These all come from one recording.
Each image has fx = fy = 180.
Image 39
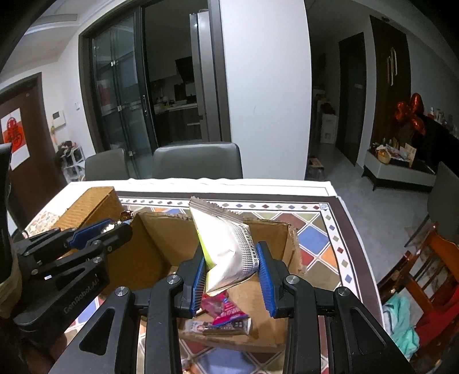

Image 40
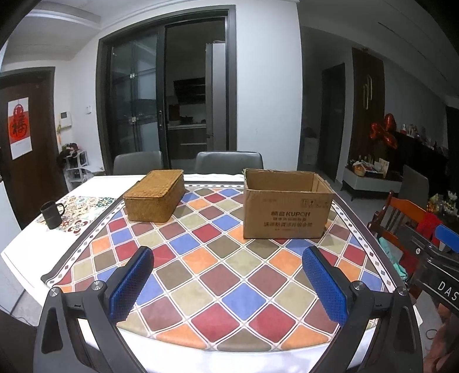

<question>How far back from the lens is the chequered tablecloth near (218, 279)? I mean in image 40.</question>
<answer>The chequered tablecloth near (218, 279) has a depth from the camera of 35.2 cm.</answer>
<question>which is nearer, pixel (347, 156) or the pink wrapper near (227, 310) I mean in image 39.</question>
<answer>Of pixel (347, 156) and the pink wrapper near (227, 310), the one in front from the camera's view is the pink wrapper near (227, 310).</answer>
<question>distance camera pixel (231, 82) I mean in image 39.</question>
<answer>The distance between the lens and pixel (231, 82) is 102.6 cm.</answer>
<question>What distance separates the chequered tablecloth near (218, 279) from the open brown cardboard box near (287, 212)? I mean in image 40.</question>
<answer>The chequered tablecloth near (218, 279) and the open brown cardboard box near (287, 212) sit about 22.7 cm from each other.</answer>
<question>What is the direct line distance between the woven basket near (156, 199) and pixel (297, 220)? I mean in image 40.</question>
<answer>The distance separating the woven basket near (156, 199) and pixel (297, 220) is roughly 40.4 cm.</answer>
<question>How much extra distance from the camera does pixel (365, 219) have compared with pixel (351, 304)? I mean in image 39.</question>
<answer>From the camera, pixel (365, 219) is more distant than pixel (351, 304) by 127.4 cm.</answer>
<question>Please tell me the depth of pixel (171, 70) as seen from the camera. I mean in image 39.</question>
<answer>The z-distance from the camera to pixel (171, 70) is 265.2 cm.</answer>
